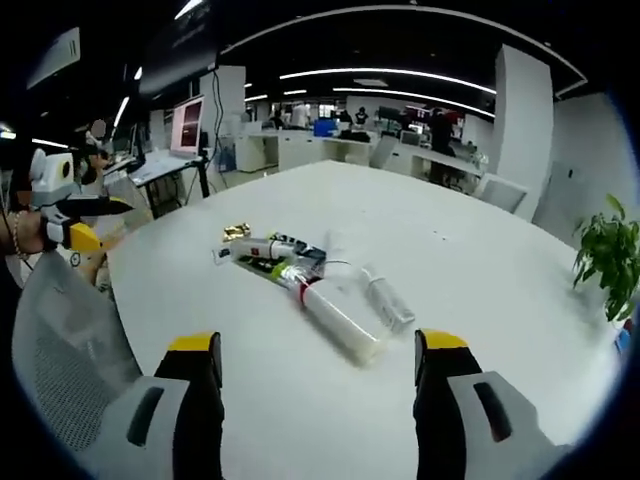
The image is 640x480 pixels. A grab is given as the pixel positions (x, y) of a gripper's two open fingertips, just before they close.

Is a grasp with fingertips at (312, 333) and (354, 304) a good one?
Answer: Yes

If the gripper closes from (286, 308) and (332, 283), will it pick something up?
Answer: No

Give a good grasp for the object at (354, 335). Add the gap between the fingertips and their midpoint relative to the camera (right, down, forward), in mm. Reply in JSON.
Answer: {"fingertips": [[322, 346], [369, 311]], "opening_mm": 83, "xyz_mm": [39, 110, 248]}

